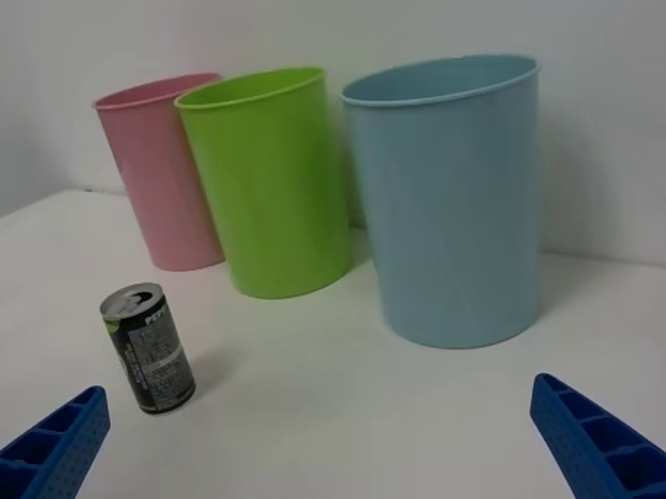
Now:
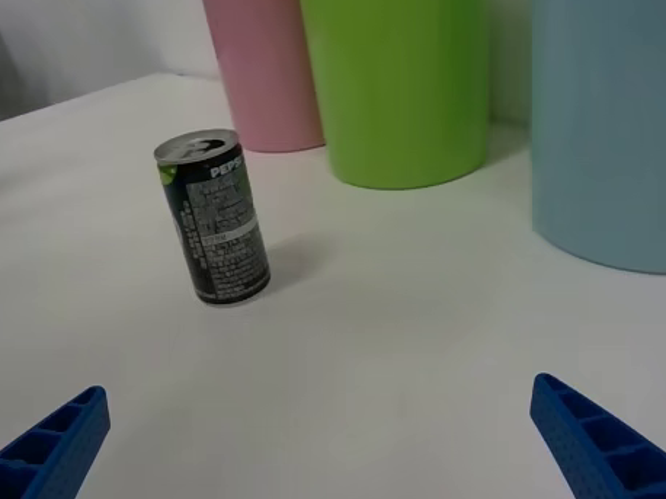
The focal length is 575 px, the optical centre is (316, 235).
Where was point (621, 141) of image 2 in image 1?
[423, 268]
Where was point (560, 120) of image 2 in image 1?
[386, 253]
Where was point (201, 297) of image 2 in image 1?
[145, 410]
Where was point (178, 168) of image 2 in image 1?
[121, 321]
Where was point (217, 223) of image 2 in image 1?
[152, 355]
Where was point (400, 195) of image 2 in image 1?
[288, 303]
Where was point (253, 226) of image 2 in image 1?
[179, 352]
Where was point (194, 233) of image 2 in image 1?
[136, 365]
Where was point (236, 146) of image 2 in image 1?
[161, 298]
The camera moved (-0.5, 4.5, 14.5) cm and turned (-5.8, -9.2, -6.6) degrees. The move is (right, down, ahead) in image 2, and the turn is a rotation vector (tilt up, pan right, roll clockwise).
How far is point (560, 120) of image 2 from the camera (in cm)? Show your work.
Same point in image 1: (386, 253)
Lens distortion: small
With the camera's turn undone = (386, 253) rotated by (5.8, 9.2, 6.6) degrees = (483, 208)
Disparity in y = 208 - 120 = 88 px
Pixels from centre = 208 - 235 = -27 px
Depth = (focal length * move down - pixels from centre * move ahead) / disparity = (575 * 4.5 - (-27) * 14.5) / 88 = (2587.5 - (-391.5)) / 88 = 2979 / 88 = 33.9 cm
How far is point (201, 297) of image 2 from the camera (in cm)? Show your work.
Same point in image 1: (145, 410)
Lens distortion: small
With the camera's turn undone = (145, 410) rotated by (5.8, 9.2, 6.6) degrees = (230, 329)
Disparity in y = 329 - 297 = 32 px
Pixels from centre = 329 - 235 = 94 px
Depth = (focal length * move down - pixels from centre * move ahead) / disparity = (575 * 4.5 - 94 * 14.5) / 32 = (2587.5 - 1363) / 32 = 1224.5 / 32 = 38.3 cm
